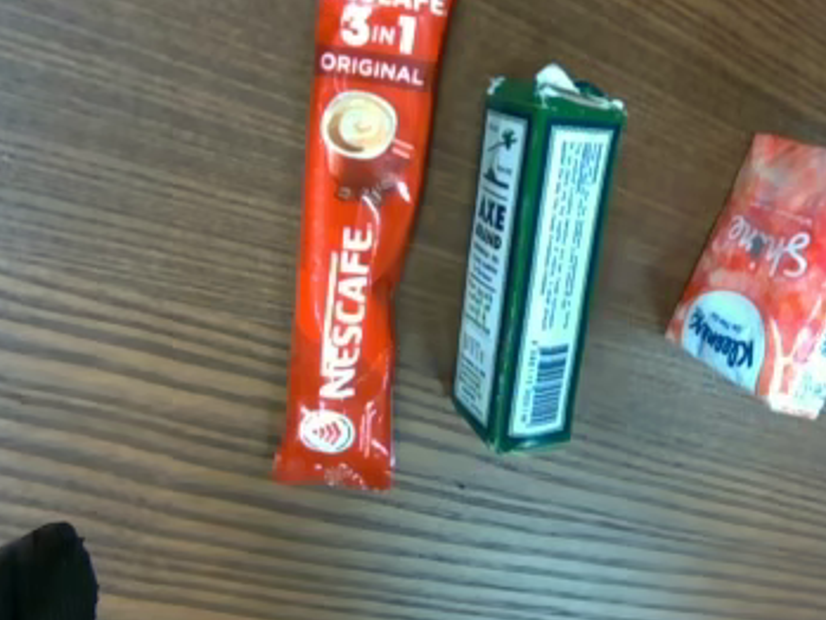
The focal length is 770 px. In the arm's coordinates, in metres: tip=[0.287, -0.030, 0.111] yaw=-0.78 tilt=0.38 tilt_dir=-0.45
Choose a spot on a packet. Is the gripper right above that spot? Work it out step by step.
Packet: at (824, 207)
Where the gripper would land: (316, 281)
Error right in the image ≈ 0.136 m
Error up in the image ≈ 0.016 m
Image right, in the arm's axes = (cos(yaw), sin(yaw)) = (cos(-0.78), sin(-0.78)) = (0.711, -0.703)
Image up, in the arm's axes = (-sin(yaw), cos(yaw)) = (0.703, 0.711)
Move = error right × image right + error up × image up = 0.136 × (0.711, -0.703) + 0.016 × (0.703, 0.711) = (0.108, -0.084) m
Goal = tip + move = (0.287, -0.030) + (0.108, -0.084) = (0.395, -0.114) m
Distance to move = √(0.108² + (-0.084)²) = 0.137 m
Lined up (within 0.02 m)? 0.137 ≥ 0.02, so no
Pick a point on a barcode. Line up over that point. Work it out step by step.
Barcode: at (552, 358)
Where the gripper would land: (316, 281)
Error right in the image ≈ 0.057 m
Error up in the image ≈ -0.021 m
Image right, in the arm's axes = (cos(yaw), sin(yaw)) = (cos(-0.78), sin(-0.78)) = (0.711, -0.703)
Image up, in the arm's axes = (-sin(yaw), cos(yaw)) = (0.703, 0.711)
Move = error right × image right + error up × image up = 0.057 × (0.711, -0.703) + (-0.021) × (0.703, 0.711) = (0.026, -0.055) m
Goal = tip + move = (0.287, -0.030) + (0.026, -0.055) = (0.313, -0.085) m
Distance to move = √(0.026² + (-0.055)²) = 0.061 m
Lined up before the move (within 0.02 m)? 0.061 ≥ 0.02, so no
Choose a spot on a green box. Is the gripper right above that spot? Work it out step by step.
Green box: at (557, 121)
Where the gripper would land: (316, 281)
Error right in the image ≈ 0.055 m
Error up in the image ≈ 0.041 m
Image right, in the arm's axes = (cos(yaw), sin(yaw)) = (cos(-0.78), sin(-0.78)) = (0.711, -0.703)
Image up, in the arm's axes = (-sin(yaw), cos(yaw)) = (0.703, 0.711)
Move = error right × image right + error up × image up = 0.055 × (0.711, -0.703) + 0.041 × (0.703, 0.711) = (0.068, -0.010) m
Goal = tip + move = (0.287, -0.030) + (0.068, -0.010) = (0.355, -0.040) m
Distance to move = √(0.068² + (-0.010)²) = 0.069 m
Lined up (within 0.02 m)? 0.069 ≥ 0.02, so no
